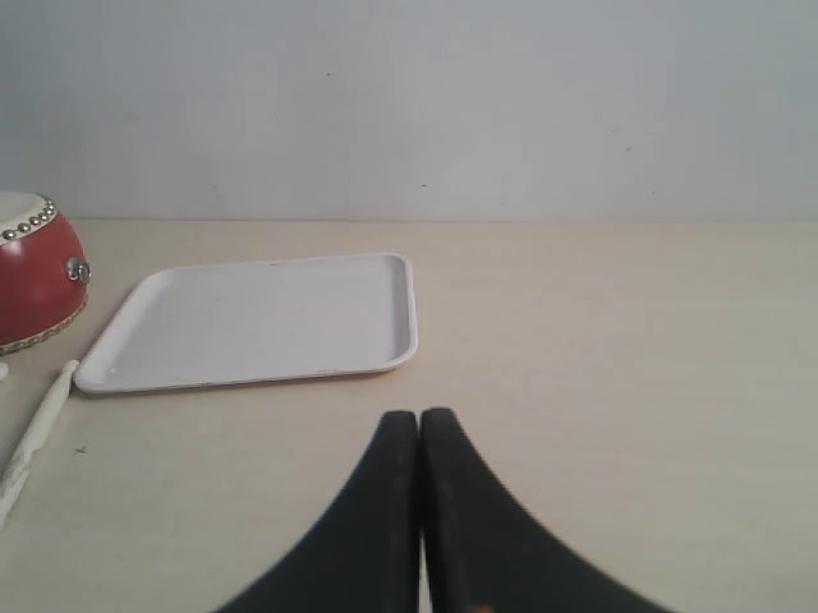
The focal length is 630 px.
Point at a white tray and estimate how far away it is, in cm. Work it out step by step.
Position in the image: (223, 325)
Edges: (103, 333), (414, 309)
Span in pixels = sqrt((414 - 103)**2 + (333 - 309)**2) = 312 px
Physical span ~ 26.4 cm
Distance from the camera = focal length * physical span / span in pixels = 630 * 26.4 / 312 = 53.3 cm
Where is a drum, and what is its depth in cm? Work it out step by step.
Position in the image: (44, 267)
Edges: (45, 197), (45, 339)
Span in pixels = 339 - 197 = 142 px
Physical span ~ 12.3 cm
Distance from the camera = focal length * physical span / span in pixels = 630 * 12.3 / 142 = 54.6 cm
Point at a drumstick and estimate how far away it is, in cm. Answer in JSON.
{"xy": [23, 456], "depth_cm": 42.2}
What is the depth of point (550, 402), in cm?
43.5
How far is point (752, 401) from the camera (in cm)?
42.4
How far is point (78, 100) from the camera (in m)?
0.724
